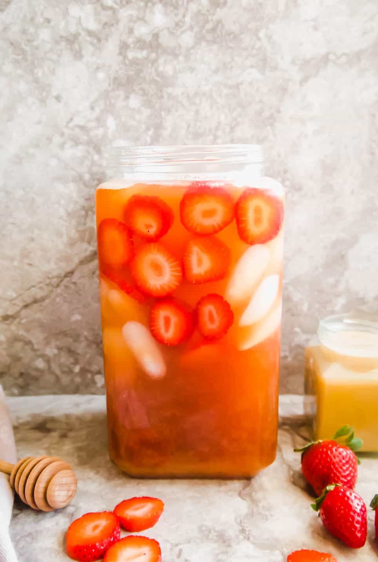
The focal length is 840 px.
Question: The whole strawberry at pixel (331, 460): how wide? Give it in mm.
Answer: Just about 37 mm.

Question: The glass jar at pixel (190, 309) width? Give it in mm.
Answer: 107 mm, roughly.

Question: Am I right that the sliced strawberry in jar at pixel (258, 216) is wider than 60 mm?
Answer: no

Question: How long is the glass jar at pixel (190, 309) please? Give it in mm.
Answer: 198 mm or so.

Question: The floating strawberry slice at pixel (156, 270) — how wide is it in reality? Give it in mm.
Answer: 33 mm wide.

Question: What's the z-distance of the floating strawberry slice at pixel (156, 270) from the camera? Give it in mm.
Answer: I'd say 496 mm.

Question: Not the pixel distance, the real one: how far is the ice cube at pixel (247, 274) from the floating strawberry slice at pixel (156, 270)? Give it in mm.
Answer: It comes to 54 mm.

